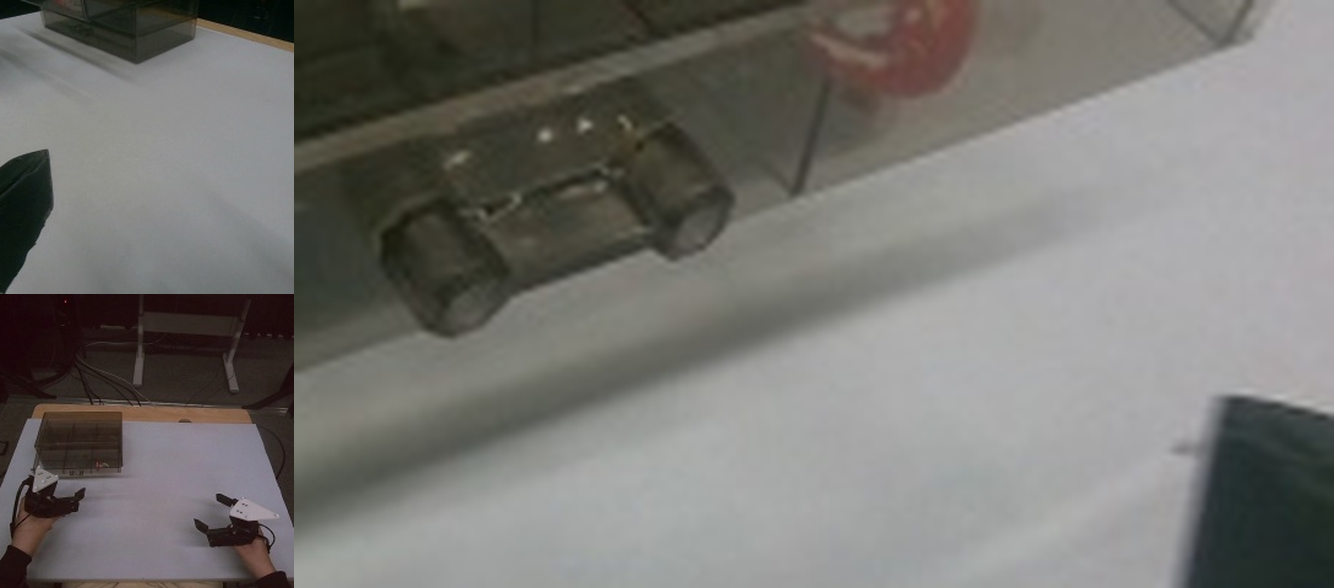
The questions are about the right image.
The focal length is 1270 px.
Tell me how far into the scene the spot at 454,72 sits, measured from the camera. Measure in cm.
About 19.7 cm.
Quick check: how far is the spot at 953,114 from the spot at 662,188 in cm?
Just about 5.0 cm.
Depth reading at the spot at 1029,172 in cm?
Depth: 27.9 cm.
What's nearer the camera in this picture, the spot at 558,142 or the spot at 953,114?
That would be the spot at 558,142.
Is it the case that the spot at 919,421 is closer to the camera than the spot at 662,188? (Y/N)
N
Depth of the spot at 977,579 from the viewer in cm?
20.6 cm.
